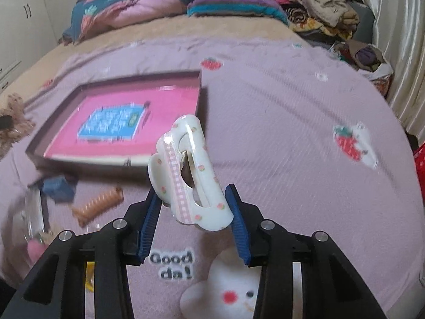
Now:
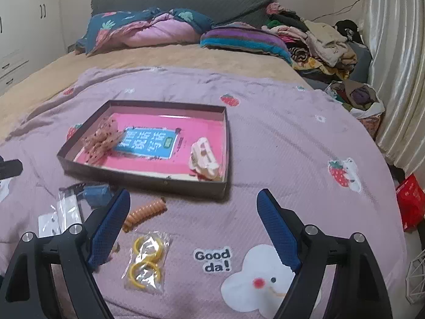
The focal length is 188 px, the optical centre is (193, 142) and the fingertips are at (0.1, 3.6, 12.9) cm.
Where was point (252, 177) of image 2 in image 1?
[232, 153]
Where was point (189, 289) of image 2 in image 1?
[142, 297]
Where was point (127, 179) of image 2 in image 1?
[87, 168]
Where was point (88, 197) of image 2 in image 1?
[47, 192]
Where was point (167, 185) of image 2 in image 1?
[126, 170]
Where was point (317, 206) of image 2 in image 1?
[318, 189]
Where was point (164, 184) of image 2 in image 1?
[123, 169]
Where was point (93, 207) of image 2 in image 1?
[56, 201]
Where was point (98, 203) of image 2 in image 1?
[58, 197]
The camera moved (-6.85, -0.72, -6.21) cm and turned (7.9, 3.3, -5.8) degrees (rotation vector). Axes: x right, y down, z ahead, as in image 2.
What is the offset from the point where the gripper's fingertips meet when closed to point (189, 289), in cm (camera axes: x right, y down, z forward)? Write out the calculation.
Same point in image 1: (142, 297)
Lens distortion: too large to triangulate
Depth by eye: about 17.1 cm
Right of the camera: about -0.5 cm
Down from the camera: about 17.3 cm
From the fingertips = (right, down, depth) - fingertips = (-0.5, 17.3, 17.1) - (0.1, 3.6, 12.9) = (-0.6, 13.7, 4.2) cm
Would the fingertips close on that exact spot? no
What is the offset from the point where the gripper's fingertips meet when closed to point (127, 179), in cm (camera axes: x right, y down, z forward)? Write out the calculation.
Same point in image 1: (87, 168)
Lens distortion: too large to triangulate
Depth by eye: about 27.0 cm
Right of the camera: about -10.1 cm
Down from the camera: about 5.7 cm
From the fingertips = (right, down, depth) - fingertips = (-10.1, 5.7, 27.0) - (0.1, 3.6, 12.9) = (-10.2, 2.1, 14.1) cm
Would the fingertips close on that exact spot? no
